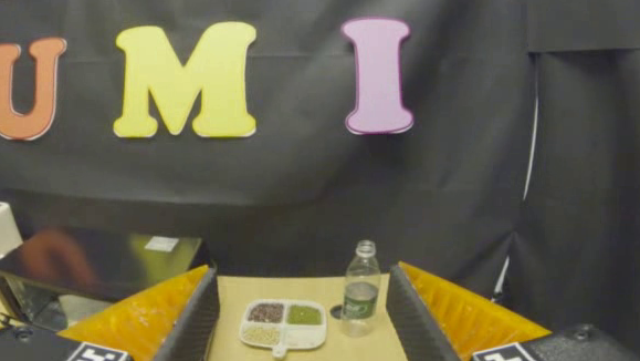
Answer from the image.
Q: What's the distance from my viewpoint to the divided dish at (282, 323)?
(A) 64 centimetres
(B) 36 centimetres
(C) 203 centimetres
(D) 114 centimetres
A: A
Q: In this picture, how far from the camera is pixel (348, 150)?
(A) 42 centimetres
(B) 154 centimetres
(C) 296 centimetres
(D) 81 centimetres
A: D
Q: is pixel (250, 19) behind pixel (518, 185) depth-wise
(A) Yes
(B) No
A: B
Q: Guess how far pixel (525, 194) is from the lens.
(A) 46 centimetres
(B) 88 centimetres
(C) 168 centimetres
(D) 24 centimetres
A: B
